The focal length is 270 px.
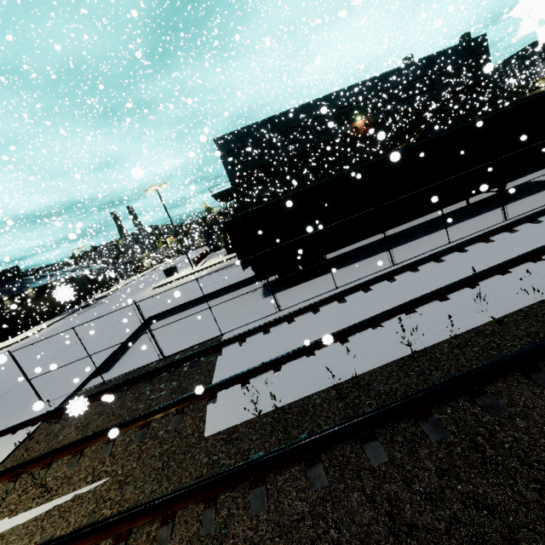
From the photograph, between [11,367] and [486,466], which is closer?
[486,466]

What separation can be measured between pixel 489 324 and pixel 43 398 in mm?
13009

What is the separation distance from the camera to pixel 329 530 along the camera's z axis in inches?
106

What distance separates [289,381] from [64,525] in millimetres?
3944

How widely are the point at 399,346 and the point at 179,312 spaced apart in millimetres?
13742

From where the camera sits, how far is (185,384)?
660 cm

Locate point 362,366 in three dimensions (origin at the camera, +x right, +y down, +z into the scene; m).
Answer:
(1.63, 1.70, 4.94)

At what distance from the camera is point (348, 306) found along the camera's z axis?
287 inches

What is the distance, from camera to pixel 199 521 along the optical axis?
3264 mm

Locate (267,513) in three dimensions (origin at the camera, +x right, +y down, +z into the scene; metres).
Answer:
(-0.05, 2.71, 3.07)

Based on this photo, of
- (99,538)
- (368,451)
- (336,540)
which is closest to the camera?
(336,540)

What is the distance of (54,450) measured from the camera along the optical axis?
18.4 feet

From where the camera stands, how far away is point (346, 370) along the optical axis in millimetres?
4984

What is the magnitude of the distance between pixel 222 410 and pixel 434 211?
54.6ft

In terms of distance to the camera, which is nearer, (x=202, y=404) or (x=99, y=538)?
(x=99, y=538)

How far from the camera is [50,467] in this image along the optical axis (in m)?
5.45

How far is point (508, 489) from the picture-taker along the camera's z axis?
249cm

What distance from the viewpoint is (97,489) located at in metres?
4.56

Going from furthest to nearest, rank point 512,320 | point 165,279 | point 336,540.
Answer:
1. point 165,279
2. point 512,320
3. point 336,540

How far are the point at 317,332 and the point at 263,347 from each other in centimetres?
142

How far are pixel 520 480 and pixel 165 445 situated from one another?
16.4 feet

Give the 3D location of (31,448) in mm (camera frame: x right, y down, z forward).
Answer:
(-5793, 4220, 6539)

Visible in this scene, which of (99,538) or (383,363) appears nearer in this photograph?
(99,538)
